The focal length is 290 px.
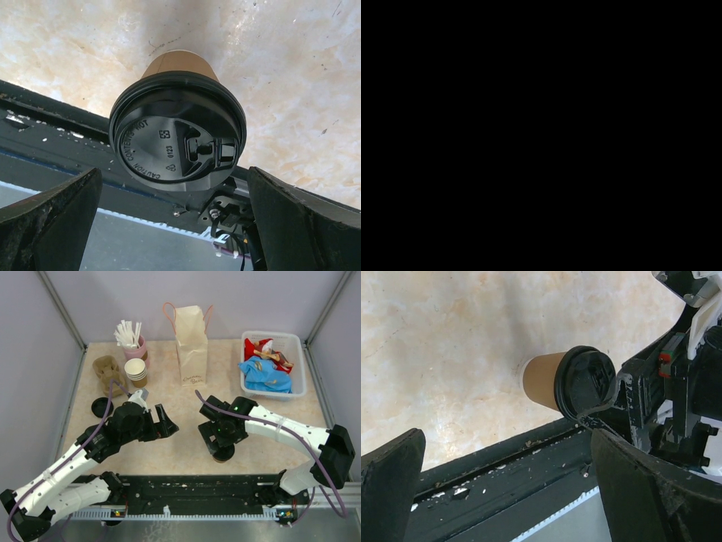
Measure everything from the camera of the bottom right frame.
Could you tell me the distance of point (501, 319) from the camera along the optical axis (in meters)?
0.367

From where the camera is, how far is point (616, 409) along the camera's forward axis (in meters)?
0.256

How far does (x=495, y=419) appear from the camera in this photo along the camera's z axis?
383 millimetres

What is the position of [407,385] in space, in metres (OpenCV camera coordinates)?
(-0.144, -0.023, 0.301)

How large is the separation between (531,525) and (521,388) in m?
0.209

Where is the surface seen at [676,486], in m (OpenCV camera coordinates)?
(0.036, 0.021, 0.084)

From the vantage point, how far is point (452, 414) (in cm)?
34.1

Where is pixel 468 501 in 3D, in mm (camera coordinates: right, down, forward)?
(-95, 122, 371)

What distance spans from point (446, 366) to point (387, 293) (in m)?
0.097

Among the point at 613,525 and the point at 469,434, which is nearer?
the point at 613,525

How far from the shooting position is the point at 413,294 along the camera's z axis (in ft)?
0.954

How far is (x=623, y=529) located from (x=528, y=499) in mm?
340

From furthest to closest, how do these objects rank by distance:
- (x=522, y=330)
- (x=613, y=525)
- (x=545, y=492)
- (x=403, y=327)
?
(x=545, y=492) > (x=522, y=330) > (x=403, y=327) > (x=613, y=525)

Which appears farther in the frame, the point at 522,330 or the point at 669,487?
the point at 522,330

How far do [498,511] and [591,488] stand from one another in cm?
19.6

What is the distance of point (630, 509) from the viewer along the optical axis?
10.7 cm

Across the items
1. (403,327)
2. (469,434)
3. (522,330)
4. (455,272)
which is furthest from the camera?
(522,330)

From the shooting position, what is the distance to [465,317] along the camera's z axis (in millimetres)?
334

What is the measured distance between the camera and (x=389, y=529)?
0.103m

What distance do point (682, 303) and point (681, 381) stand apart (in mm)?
535

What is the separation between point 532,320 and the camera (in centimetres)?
40.2

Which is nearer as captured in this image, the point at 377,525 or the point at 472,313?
the point at 377,525

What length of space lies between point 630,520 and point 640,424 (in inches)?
5.32
